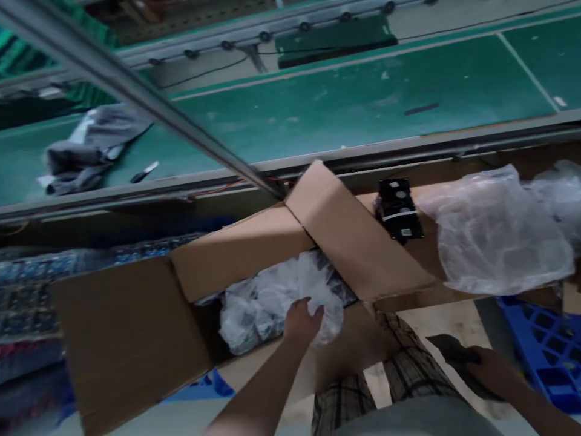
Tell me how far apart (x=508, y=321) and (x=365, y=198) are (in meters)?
1.096

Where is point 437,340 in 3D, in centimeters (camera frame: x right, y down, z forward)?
(35.2, 39.3, 40.1)

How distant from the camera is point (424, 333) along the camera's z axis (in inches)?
31.42

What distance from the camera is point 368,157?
0.562 m

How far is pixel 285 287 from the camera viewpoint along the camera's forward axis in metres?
0.633

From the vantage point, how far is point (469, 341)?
2.450 feet

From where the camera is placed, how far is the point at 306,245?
2.072 ft

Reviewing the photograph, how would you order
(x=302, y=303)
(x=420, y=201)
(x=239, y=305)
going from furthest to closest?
(x=239, y=305)
(x=420, y=201)
(x=302, y=303)

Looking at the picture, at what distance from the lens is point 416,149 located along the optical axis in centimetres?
50.4

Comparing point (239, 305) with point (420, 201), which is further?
point (239, 305)

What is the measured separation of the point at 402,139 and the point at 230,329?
85.9 centimetres

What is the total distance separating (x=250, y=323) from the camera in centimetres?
62.2

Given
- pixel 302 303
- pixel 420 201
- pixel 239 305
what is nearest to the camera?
pixel 302 303

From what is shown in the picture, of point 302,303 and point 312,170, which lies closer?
point 302,303

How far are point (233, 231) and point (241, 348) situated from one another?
0.456m

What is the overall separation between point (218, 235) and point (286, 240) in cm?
22.4

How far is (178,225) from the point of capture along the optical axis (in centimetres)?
152.7

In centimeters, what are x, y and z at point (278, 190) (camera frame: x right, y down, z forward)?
(-4.1, -14.5, 79.5)

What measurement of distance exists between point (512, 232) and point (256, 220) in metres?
0.789

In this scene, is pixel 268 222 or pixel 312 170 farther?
pixel 268 222

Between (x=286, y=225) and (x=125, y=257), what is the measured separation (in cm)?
94.5

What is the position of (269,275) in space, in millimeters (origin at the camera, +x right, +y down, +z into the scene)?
(-64, 249, 653)

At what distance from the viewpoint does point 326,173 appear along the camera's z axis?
502 mm
